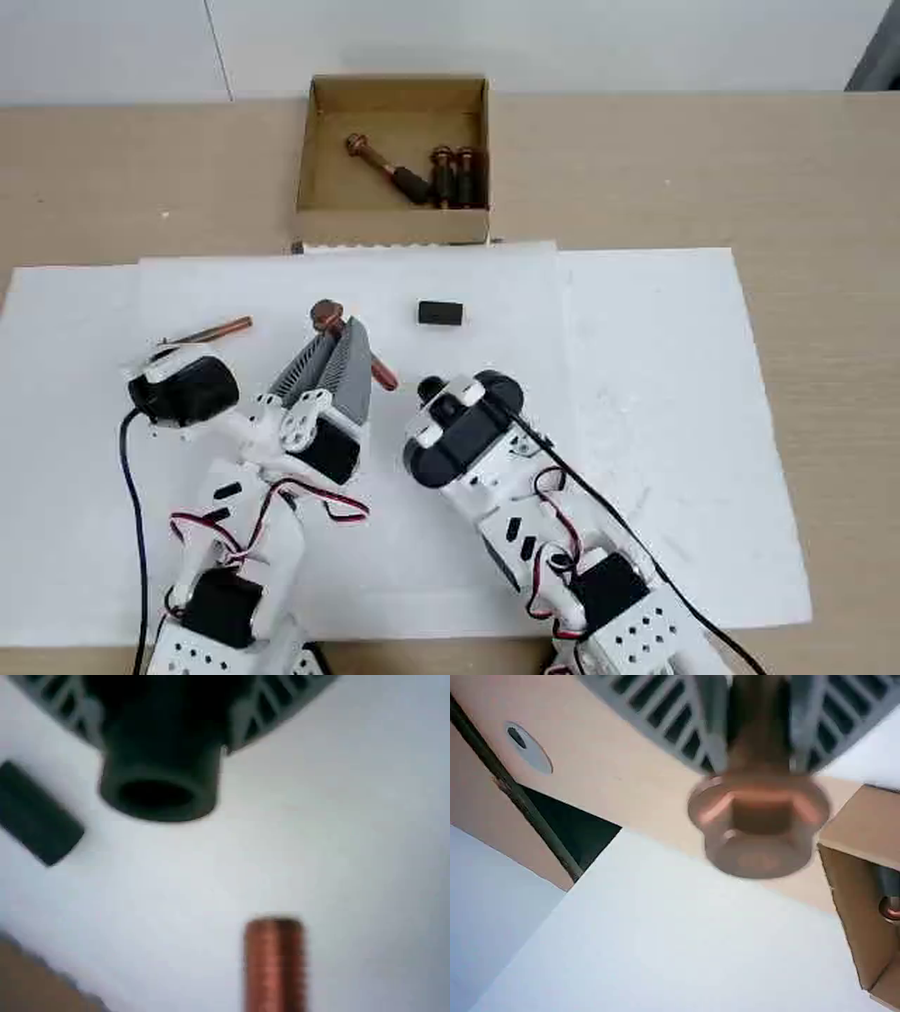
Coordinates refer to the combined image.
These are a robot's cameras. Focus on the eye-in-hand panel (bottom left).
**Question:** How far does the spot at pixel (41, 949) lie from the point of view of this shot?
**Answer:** Close to 6.9in.

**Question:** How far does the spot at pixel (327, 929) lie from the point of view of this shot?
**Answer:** Close to 8.2in.

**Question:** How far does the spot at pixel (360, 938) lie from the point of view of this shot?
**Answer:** Close to 8.1in.

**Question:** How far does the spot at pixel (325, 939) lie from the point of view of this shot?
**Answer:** Close to 8.2in.

